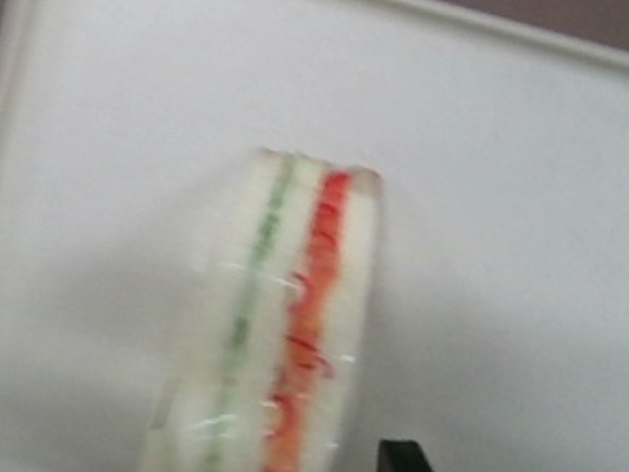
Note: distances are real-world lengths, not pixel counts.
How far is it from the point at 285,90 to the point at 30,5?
0.103 meters

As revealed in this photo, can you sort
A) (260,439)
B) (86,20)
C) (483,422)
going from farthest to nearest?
1. (483,422)
2. (86,20)
3. (260,439)

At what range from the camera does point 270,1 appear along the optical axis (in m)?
0.306

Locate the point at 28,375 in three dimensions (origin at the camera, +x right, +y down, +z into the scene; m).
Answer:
(-0.114, 0.056, 0.320)

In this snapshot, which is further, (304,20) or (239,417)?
(304,20)

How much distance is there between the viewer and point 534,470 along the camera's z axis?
13.36 inches

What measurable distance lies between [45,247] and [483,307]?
171 mm

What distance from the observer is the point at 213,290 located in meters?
0.302

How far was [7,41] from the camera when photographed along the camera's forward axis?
0.990 feet

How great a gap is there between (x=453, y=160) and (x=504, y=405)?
9.7 cm

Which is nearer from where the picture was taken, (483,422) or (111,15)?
(111,15)

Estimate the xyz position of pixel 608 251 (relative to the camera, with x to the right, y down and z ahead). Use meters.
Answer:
(0.110, 0.005, 0.329)

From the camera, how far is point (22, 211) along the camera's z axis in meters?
0.310

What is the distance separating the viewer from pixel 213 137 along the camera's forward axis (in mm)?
312

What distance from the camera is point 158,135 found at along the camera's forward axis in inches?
12.20

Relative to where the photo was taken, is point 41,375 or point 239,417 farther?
point 41,375

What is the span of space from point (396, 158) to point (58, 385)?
160 millimetres

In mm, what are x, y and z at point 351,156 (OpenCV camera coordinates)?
(13, -31, 317)

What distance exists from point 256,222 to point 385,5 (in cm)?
9.4

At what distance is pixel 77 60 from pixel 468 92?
0.148 metres

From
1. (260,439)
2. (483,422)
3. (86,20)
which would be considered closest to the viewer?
(260,439)

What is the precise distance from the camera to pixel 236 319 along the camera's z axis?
0.958 feet

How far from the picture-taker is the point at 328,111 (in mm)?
314
